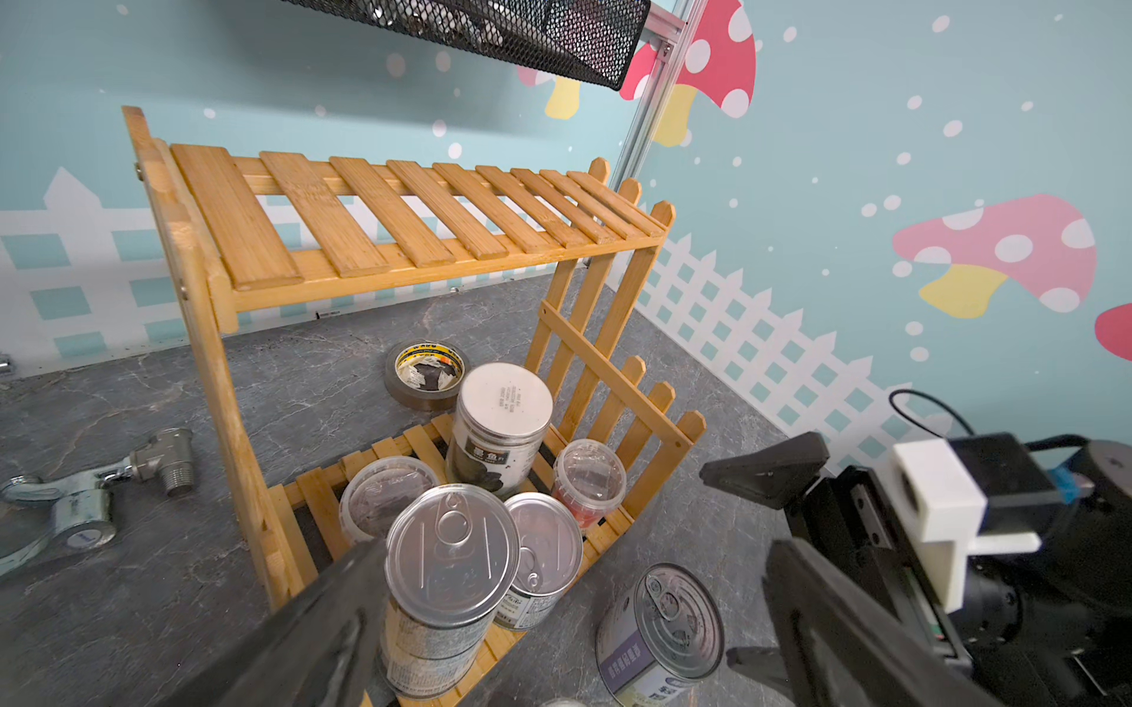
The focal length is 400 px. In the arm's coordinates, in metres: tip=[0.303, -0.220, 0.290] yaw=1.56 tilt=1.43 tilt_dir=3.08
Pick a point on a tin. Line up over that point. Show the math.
Tin: at (664, 631)
Going straight down, the gripper lands: below the image
Offset right in the image ≈ 0.132 m
Offset up in the image ≈ 0.072 m
Image right, in the arm's axes = (cos(yaw), sin(yaw)) = (cos(1.56), sin(1.56)) = (0.011, 1.000)
Image up, in the arm's axes = (-sin(yaw), cos(yaw)) = (-1.000, 0.011)
Move = offset right × image right + offset up × image up = 0.132 × (0.011, 1.000) + 0.072 × (-1.000, 0.011) = (-0.071, 0.133) m
Target = tip + move = (0.303, -0.220) + (-0.071, 0.133) = (0.232, -0.087) m
Distance to move = √((-0.071)² + 0.133²) = 0.151 m
Lined up before moving (within 0.02 m)? 0.151 ≥ 0.02, so no
